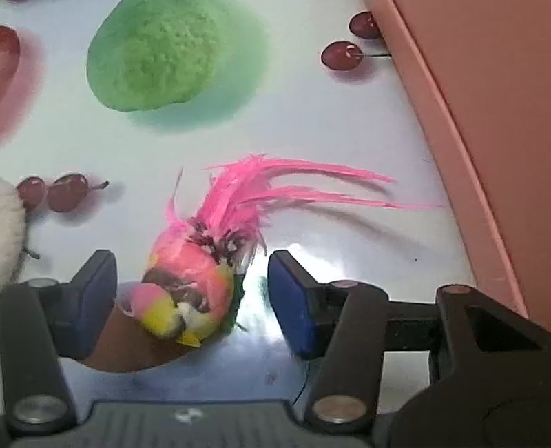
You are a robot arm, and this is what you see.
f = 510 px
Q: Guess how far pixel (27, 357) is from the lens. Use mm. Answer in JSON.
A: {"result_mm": 68}
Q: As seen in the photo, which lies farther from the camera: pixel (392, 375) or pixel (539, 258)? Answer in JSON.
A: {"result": "pixel (392, 375)"}
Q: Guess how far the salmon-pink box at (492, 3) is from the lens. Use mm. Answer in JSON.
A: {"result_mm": 117}
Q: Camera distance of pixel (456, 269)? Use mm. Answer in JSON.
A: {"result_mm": 182}
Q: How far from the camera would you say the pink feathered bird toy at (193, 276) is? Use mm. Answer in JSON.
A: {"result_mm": 137}
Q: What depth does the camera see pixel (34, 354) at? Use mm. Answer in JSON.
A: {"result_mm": 69}
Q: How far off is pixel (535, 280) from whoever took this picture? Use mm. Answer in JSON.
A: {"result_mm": 130}
